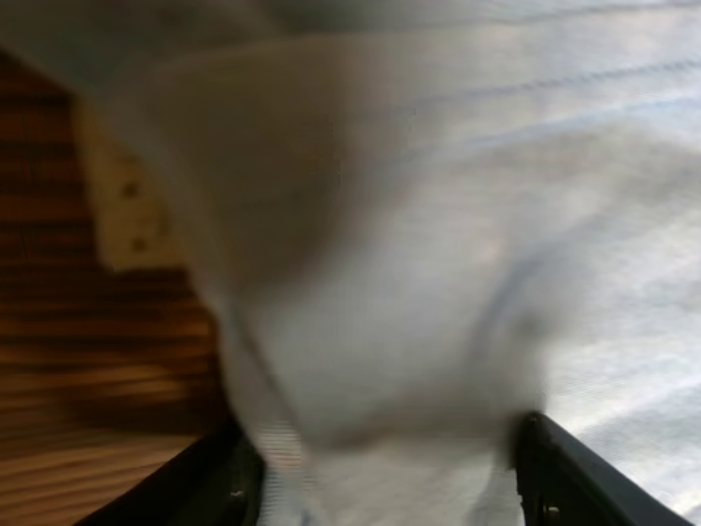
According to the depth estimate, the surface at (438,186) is 0.080 metres from the camera.
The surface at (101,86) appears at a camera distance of 0.068 metres.
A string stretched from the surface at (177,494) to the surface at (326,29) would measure 0.065 metres.
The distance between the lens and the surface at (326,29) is 0.067 metres.
